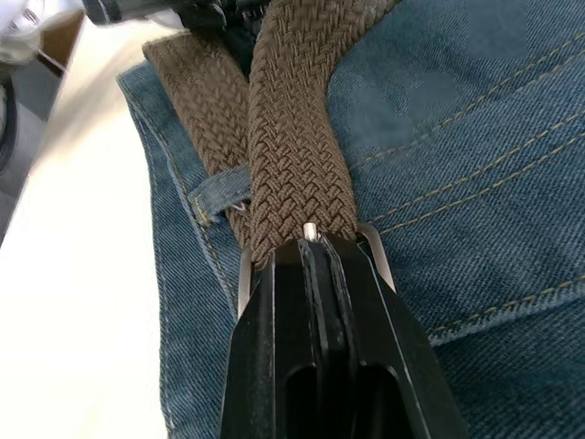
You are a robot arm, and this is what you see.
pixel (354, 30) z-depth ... 14.0 centimeters.
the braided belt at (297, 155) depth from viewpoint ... 10.7 centimeters.
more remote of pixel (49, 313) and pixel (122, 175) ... Pixel (122, 175).
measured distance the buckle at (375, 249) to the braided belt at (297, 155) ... 3.6 centimeters.
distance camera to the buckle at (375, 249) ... 9.2 centimeters.
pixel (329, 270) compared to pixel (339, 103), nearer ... Pixel (329, 270).
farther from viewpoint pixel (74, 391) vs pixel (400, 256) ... Pixel (74, 391).
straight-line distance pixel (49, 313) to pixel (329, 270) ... 17.1 centimeters.
